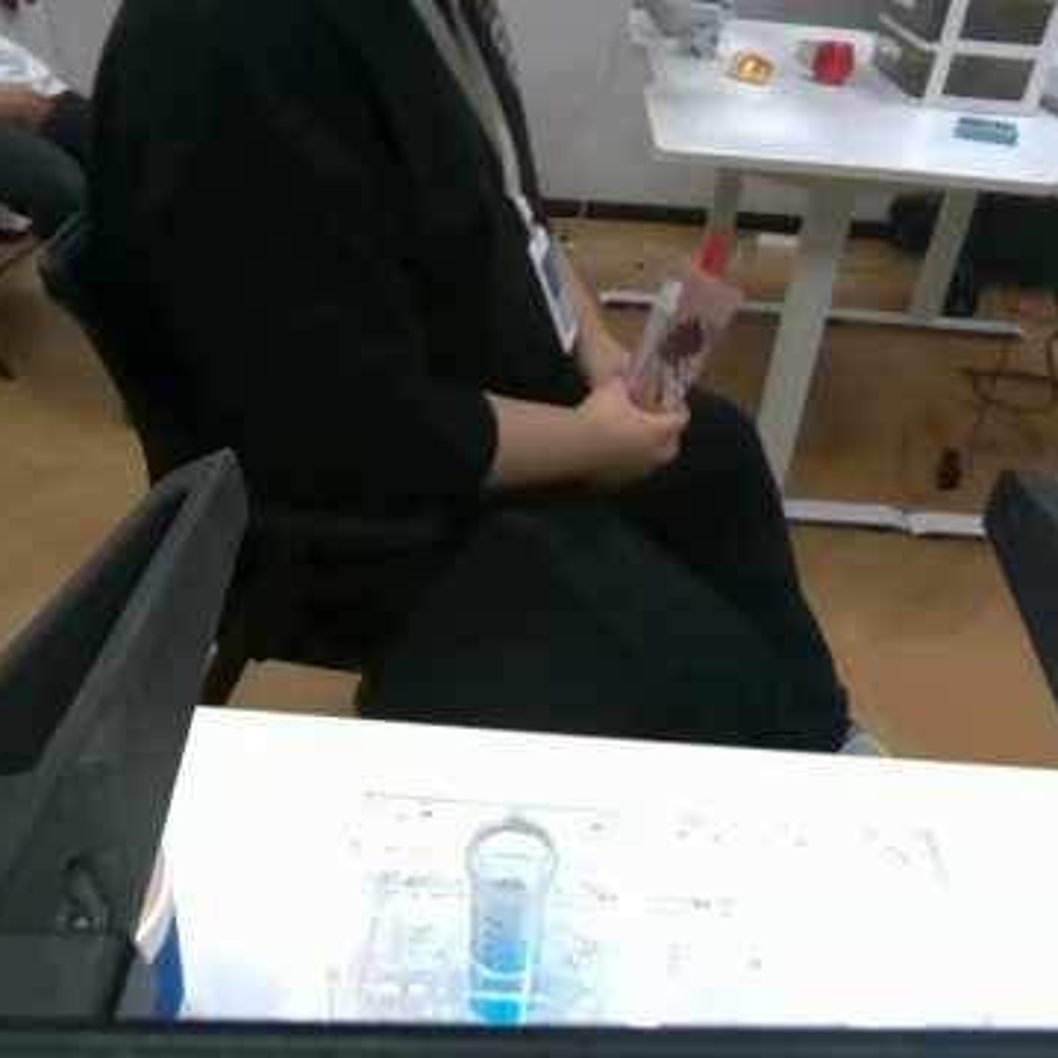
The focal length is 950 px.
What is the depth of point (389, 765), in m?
0.48
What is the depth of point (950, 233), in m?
2.46
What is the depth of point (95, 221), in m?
0.74
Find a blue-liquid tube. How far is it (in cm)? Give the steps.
Pixel: (512, 850)
Edge pixels: (471, 921), (545, 921)
Apparent size = 545 - 471 = 74 px
Actual size: about 2.6 cm
Depth = focal length * actual size / apparent size = 950 * 2.6 / 74 = 33.4 cm
